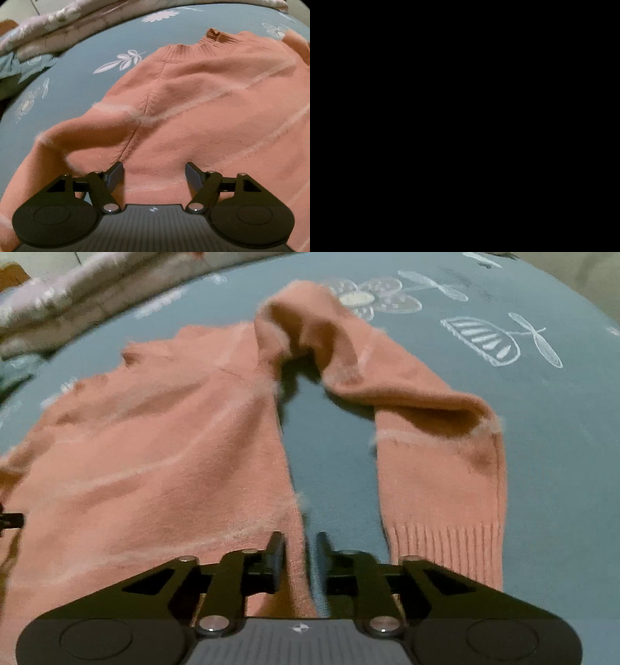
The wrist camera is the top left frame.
(1) For this image, is the spot at x=83, y=94 less than 20 inches away from the camera? Return a boolean.
Solution: true
(2) Depth estimate for the salmon-pink sweater at pixel x=203, y=120, please.
Solution: It's about 6.5 inches away.
(3) What distance is the spot at x=55, y=156 from the camera at?
Solution: Its depth is about 5.2 inches.
(4) What's nearer the camera in this picture, the spot at x=200, y=96 or the spot at x=212, y=164?
Solution: The spot at x=212, y=164 sits closer.
(5) Is the gap between the camera and the spot at x=191, y=125 smaller than 4 inches? Return a boolean.
Solution: false
(6) the spot at x=223, y=20 further than 6 inches from cam
Return a boolean.
Solution: true
(7) Find the depth of the spot at x=180, y=16.
Solution: It's about 14.7 inches away.
(8) What's the as-the-crow-flies distance from the salmon-pink sweater at pixel x=203, y=120 to the spot at x=83, y=94?
Solution: Estimated: 9.3 inches.
